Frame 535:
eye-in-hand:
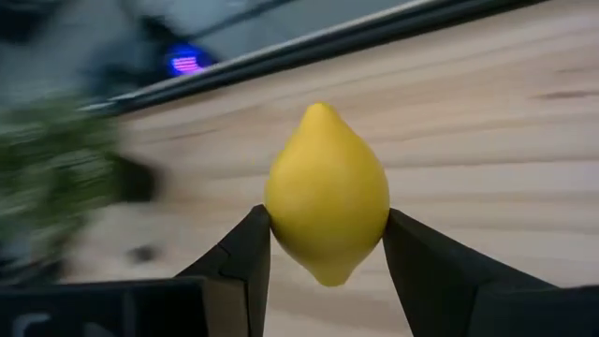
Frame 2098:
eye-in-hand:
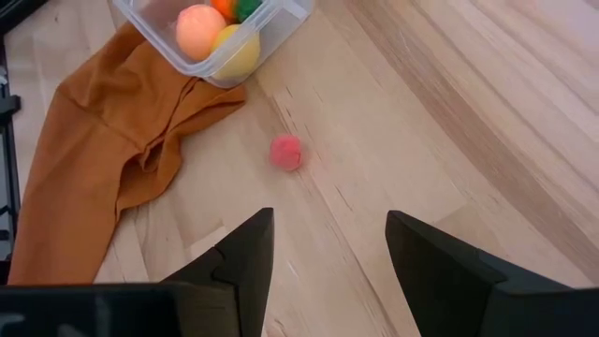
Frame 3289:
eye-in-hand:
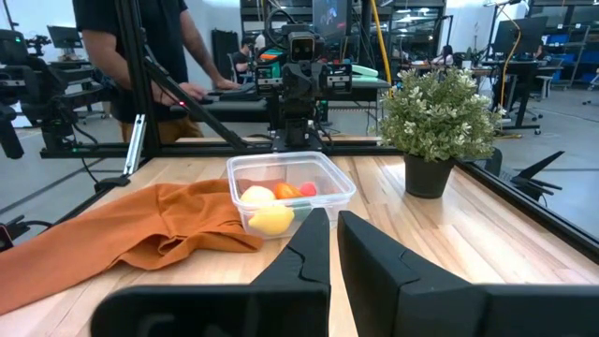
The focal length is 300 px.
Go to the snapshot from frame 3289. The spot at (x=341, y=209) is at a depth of 41.4 centimetres.
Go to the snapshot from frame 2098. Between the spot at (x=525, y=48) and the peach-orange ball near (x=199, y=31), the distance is 28.5 centimetres.
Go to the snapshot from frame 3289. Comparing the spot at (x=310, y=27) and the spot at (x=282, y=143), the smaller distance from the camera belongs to the spot at (x=310, y=27).
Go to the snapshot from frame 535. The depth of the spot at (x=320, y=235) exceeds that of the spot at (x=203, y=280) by 5.7 centimetres.
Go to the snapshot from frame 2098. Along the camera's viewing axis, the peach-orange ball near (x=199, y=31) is 29.3 centimetres out.
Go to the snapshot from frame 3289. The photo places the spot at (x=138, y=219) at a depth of 44.7 centimetres.
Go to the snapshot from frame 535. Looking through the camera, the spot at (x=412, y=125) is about 28.6 centimetres away.
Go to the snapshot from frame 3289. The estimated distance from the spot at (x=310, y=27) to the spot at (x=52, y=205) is 184.7 centimetres.
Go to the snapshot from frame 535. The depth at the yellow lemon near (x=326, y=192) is 9.2 centimetres.
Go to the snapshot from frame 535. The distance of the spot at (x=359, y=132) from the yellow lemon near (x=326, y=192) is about 23.1 centimetres.
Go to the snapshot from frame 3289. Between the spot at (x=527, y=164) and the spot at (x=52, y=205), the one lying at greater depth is the spot at (x=527, y=164).
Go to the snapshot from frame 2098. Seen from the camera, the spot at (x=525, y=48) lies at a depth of 24.4 centimetres.
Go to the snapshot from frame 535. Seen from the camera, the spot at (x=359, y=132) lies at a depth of 31.2 centimetres.
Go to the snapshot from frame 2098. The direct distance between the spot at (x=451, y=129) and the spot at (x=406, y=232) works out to 18.5 centimetres.
